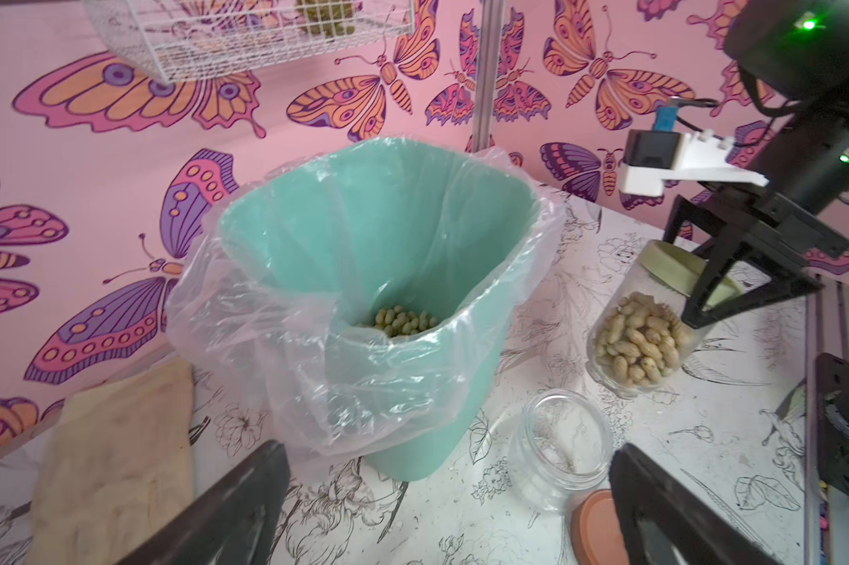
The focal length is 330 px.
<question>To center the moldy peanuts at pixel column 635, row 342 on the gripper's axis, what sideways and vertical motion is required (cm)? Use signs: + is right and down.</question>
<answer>(+17.5, +10.6)</answer>
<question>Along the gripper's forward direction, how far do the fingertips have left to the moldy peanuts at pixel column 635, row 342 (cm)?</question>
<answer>18.8</answer>
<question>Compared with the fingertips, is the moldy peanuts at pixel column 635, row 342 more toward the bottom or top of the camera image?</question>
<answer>top</answer>
